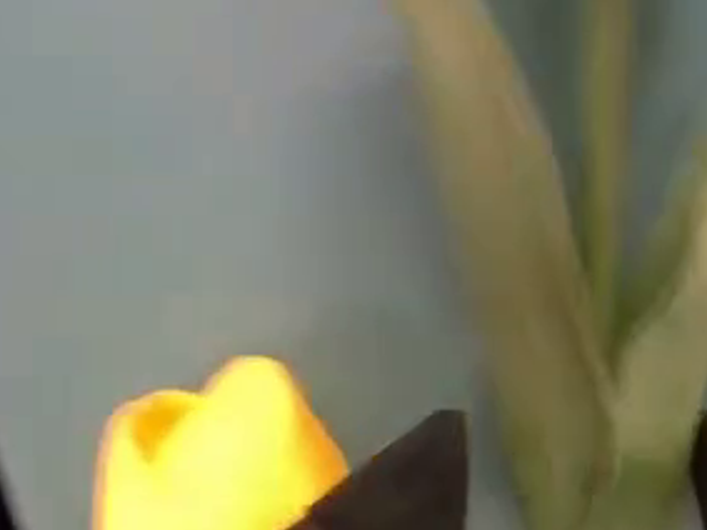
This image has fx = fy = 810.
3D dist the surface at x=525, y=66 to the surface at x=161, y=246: 6.1 centimetres.
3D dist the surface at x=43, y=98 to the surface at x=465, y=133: 6.5 centimetres.
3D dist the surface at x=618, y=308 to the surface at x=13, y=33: 9.4 centimetres.
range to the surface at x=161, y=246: 12.7 centimetres.
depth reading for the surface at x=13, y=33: 12.8 centimetres.
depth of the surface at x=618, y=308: 10.0 centimetres.
